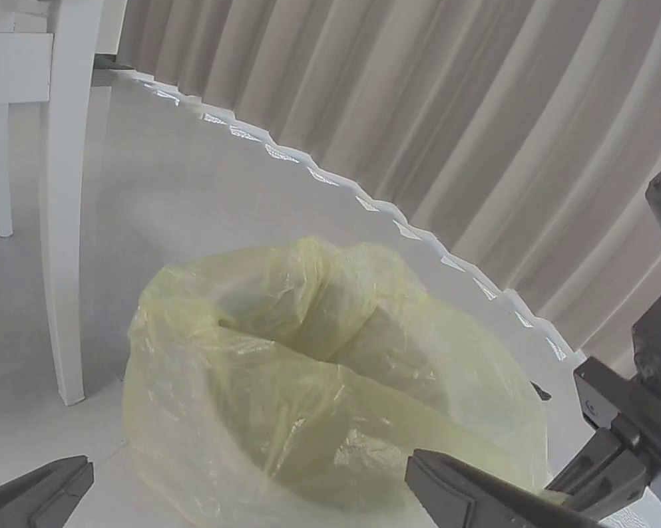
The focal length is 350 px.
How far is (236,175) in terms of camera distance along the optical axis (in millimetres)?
1062

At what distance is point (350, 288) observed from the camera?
28.9cm

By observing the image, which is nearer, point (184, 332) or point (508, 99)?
point (184, 332)

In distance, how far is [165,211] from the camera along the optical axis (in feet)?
2.390

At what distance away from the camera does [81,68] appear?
147 mm

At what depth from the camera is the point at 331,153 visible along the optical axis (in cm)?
138.2

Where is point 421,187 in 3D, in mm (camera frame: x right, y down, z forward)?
(344, -284, 1305)

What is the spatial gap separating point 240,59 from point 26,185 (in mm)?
1169

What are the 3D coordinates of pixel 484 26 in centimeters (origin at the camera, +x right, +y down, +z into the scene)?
(56.2, -79.7, 104.9)

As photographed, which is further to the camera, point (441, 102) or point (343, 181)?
point (343, 181)

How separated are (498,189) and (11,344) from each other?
1.350 meters

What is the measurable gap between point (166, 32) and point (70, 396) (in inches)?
72.28

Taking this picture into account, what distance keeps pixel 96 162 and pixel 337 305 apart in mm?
842

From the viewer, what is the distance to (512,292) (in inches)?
51.26

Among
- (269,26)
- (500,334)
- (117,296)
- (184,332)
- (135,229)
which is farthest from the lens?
(269,26)

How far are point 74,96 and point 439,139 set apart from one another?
49.83 inches

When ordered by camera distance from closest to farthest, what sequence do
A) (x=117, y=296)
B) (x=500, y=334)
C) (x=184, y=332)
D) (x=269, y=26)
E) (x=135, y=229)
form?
(x=184, y=332), (x=117, y=296), (x=135, y=229), (x=500, y=334), (x=269, y=26)

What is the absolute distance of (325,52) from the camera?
4.103 feet

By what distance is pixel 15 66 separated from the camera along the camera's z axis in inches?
4.64

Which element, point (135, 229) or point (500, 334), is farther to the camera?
point (500, 334)

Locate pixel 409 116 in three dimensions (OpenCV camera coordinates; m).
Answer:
(0.301, -0.531, 1.233)

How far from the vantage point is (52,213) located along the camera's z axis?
18.3cm

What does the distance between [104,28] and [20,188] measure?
1.524 metres
